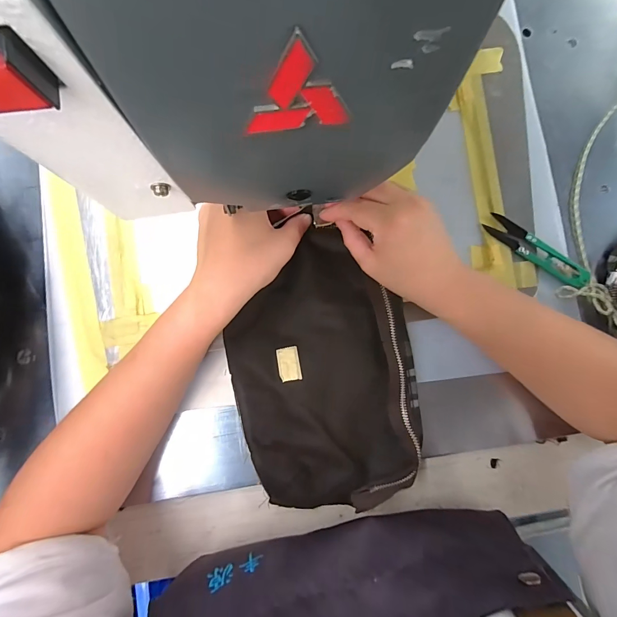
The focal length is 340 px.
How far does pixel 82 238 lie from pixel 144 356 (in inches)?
5.82

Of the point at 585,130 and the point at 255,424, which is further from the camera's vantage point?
the point at 585,130

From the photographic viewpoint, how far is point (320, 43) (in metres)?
0.092

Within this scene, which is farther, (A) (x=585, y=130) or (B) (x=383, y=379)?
(A) (x=585, y=130)

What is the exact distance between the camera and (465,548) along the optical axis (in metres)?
0.231

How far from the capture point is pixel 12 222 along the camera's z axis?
0.319m

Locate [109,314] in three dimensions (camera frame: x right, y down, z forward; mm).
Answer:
(-178, 6, 304)

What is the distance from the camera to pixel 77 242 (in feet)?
1.007

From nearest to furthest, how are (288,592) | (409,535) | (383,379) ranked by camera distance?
(288,592)
(409,535)
(383,379)

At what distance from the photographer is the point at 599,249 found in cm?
33.3

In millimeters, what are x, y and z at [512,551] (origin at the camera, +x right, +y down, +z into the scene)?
(137, 163, 228)

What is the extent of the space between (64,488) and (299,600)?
0.560 ft

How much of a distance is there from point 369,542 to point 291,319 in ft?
0.583

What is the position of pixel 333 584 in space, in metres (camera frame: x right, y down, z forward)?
(0.017, 0.183, 0.226)

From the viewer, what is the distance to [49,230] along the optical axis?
12.07 inches

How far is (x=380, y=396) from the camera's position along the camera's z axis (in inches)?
11.53

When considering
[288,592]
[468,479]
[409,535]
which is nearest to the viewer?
[288,592]

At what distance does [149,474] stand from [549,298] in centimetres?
39.6

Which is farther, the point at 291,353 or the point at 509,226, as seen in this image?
the point at 509,226

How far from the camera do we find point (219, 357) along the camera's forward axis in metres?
0.306

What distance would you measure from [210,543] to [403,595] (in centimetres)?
17.3

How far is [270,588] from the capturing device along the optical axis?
0.218 m

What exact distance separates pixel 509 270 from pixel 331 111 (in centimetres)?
27.4
